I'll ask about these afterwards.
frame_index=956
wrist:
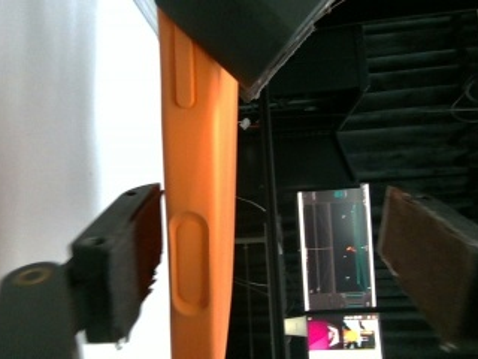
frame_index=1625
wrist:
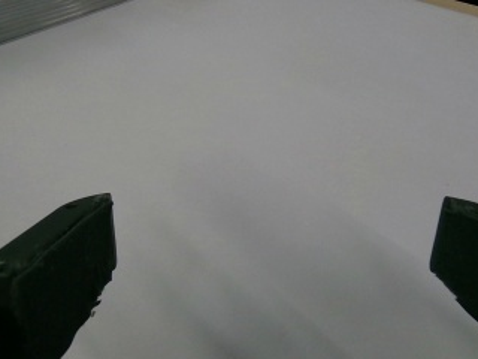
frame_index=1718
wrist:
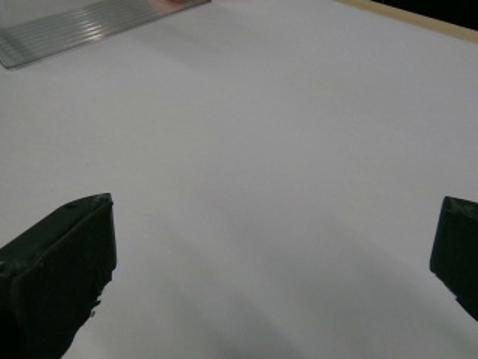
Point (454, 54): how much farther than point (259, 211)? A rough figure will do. 5 inches
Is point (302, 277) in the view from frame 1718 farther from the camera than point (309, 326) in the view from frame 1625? Yes
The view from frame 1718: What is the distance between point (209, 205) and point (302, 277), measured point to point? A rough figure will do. 3 inches
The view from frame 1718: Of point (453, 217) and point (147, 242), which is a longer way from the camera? Point (147, 242)
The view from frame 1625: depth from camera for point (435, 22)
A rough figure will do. 12 inches
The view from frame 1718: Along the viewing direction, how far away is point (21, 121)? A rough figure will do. 10 inches
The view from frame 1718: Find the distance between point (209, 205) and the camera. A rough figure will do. 8 inches
